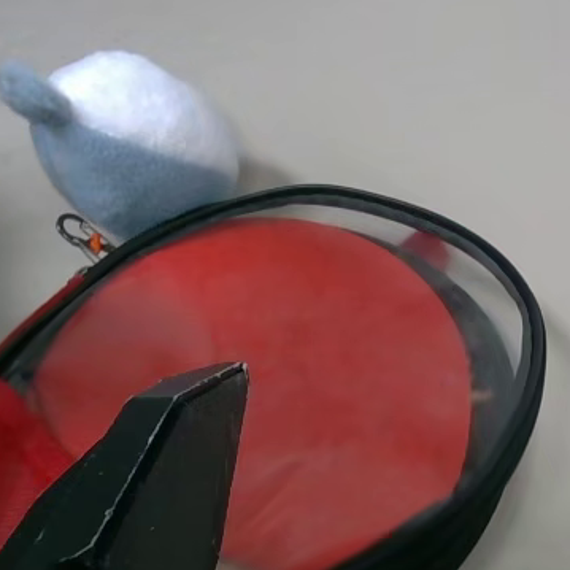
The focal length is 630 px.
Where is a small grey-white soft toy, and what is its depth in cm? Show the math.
Pixel: (135, 135)
Edges: (47, 174), (189, 85)
Size in pixels = sqrt((189 - 47)^2 + (174 - 85)^2) = 168 px
Actual size ≈ 6.5 cm
Depth = focal length * actual size / size in pixels = 630 * 6.5 / 168 = 24.4 cm
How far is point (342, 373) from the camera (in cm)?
21.2
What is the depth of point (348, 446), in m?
0.20
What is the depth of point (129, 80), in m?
0.24
